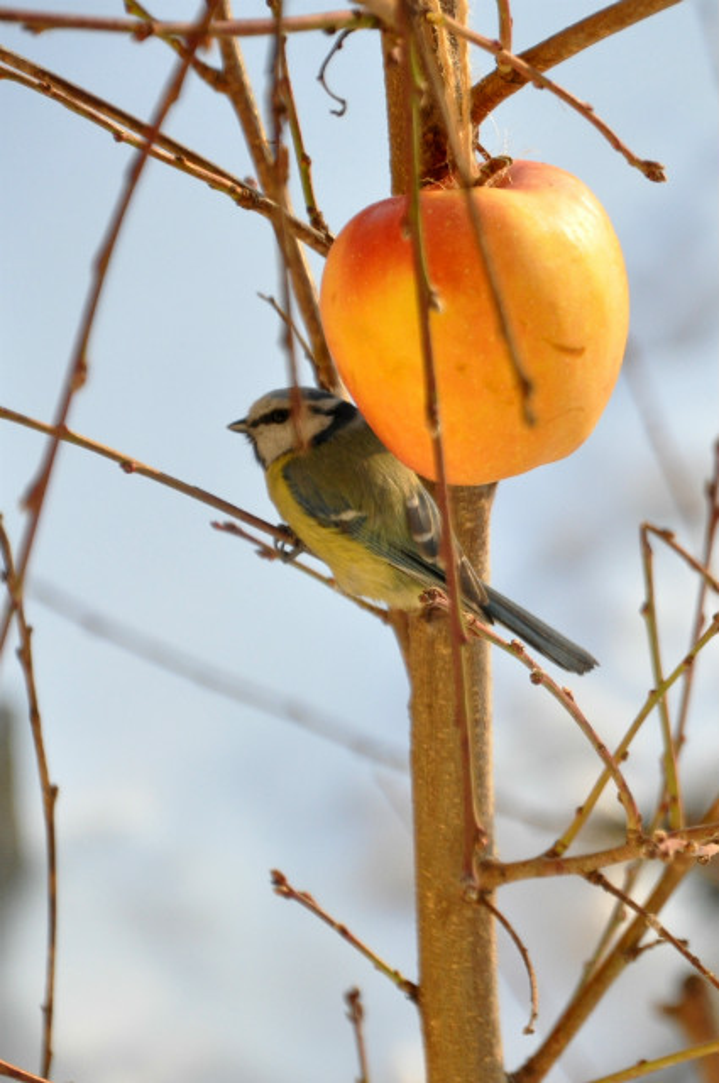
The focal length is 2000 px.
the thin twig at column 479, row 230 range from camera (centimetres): 43.2
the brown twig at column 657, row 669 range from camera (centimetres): 53.9
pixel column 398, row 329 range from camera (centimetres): 52.6
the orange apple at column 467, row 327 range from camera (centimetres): 51.5
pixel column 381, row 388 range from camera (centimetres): 53.3
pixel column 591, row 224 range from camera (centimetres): 53.0
